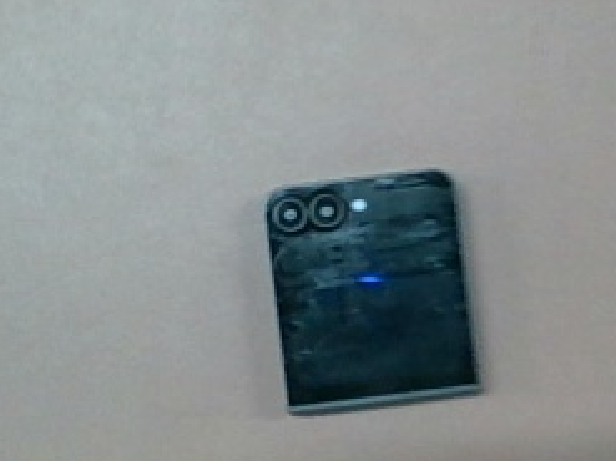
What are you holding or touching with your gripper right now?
Nothing that I can see.

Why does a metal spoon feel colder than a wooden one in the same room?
Metal conducts heat away from your hand faster than wood does.

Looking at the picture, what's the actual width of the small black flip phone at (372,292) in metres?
Roughly 0.070 m.

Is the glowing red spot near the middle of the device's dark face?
Yes, but it's blue, not red.

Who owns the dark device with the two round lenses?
I can't tell from the photo.

